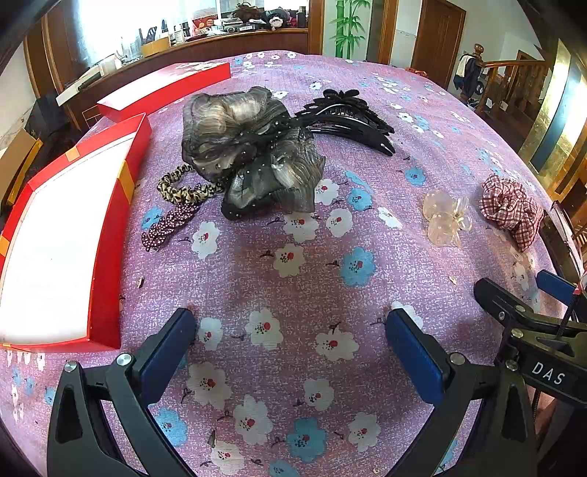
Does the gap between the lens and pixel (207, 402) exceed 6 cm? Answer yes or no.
yes
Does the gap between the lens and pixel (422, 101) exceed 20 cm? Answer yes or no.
yes
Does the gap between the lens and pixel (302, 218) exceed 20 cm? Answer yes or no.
no
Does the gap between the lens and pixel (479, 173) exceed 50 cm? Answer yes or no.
no
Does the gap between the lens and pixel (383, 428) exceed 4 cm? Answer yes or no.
yes
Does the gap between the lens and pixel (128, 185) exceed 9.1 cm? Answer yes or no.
yes
